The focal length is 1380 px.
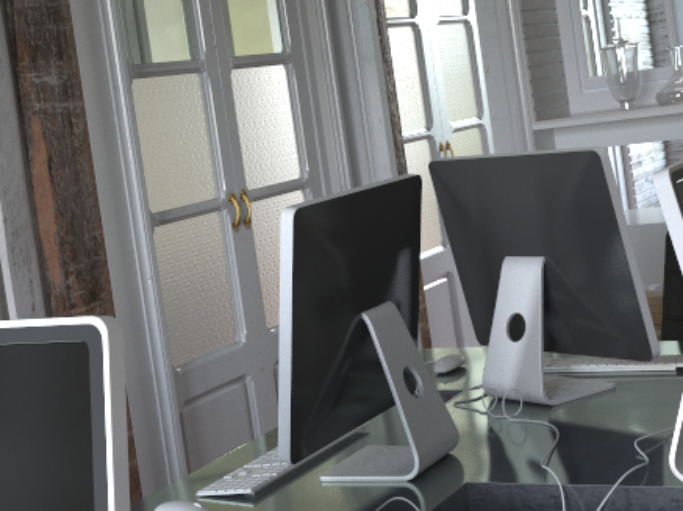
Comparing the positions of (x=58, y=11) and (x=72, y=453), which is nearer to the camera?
(x=72, y=453)

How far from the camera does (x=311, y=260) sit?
2204 mm

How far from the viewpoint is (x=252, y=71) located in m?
4.29

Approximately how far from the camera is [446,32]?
221 inches

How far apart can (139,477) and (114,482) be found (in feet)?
7.91

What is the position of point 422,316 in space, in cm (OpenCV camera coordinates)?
(28, 21, 493)

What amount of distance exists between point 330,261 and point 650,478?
593 mm

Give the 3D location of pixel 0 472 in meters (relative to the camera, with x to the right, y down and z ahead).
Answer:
(-0.31, 0.20, 1.27)

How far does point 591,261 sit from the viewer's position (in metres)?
2.65

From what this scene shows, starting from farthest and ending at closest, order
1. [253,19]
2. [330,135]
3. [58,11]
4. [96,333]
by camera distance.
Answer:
1. [330,135]
2. [253,19]
3. [58,11]
4. [96,333]

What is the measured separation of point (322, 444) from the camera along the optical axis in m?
2.32

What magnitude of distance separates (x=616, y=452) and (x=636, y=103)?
246 cm

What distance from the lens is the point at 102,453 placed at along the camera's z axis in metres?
1.21

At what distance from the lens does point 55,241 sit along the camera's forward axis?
3342mm

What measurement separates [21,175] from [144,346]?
59cm

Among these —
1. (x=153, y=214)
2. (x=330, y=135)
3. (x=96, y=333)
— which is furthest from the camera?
(x=330, y=135)

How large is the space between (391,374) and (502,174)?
0.60 metres

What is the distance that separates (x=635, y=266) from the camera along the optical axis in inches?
103

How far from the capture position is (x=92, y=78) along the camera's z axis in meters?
3.49

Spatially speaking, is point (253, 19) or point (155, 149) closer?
point (155, 149)

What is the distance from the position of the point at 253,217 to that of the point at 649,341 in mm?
1835

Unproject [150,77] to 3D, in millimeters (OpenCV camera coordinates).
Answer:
(-532, -497, 3816)

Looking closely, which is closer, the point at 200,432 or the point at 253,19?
the point at 200,432
